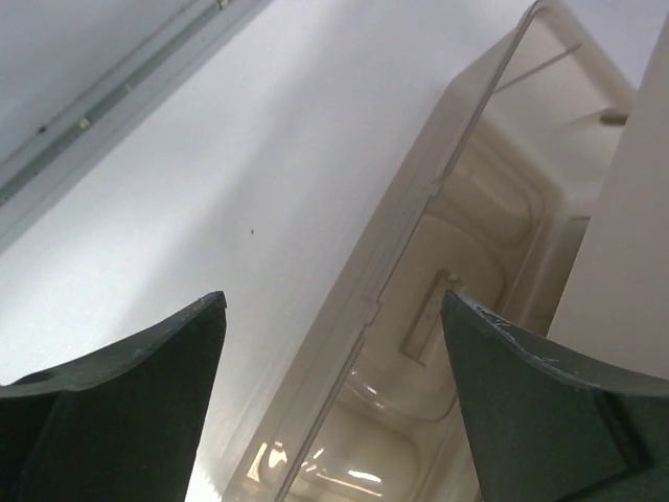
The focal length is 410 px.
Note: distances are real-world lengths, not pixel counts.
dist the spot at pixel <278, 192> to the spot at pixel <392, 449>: 23.0 cm
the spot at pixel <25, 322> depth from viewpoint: 24.2 cm
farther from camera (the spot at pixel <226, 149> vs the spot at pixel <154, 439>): the spot at pixel <226, 149>
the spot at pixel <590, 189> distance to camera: 42.1 cm
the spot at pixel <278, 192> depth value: 30.7 cm
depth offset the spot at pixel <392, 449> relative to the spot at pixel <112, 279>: 7.9 cm
